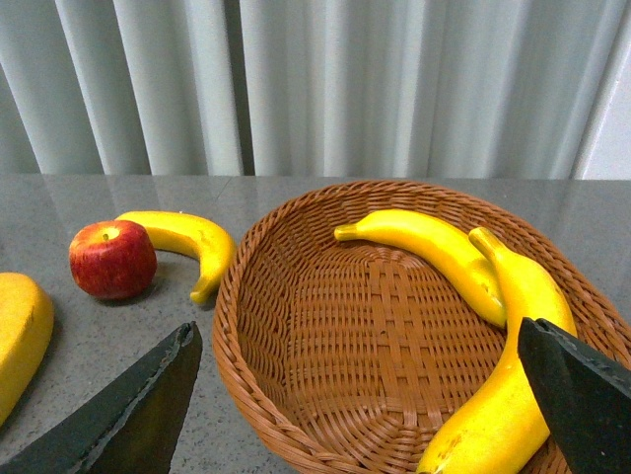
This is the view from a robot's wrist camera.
How much further along its pointing direction must the tool tip go to reach the level of the red apple (centimeters)? Round it. Reply in plain English. The red apple is 21 centimetres ahead.
Can you tell me the distance from the gripper's fingers to the banana at (193, 236) (centimeters)? Round it. Reply in plain English. About 32 centimetres straight-line.
What's the left-right separation from the fingertips to the red apple (centimeters)? Round it. Reply in plain English. That's 18 centimetres to the left.
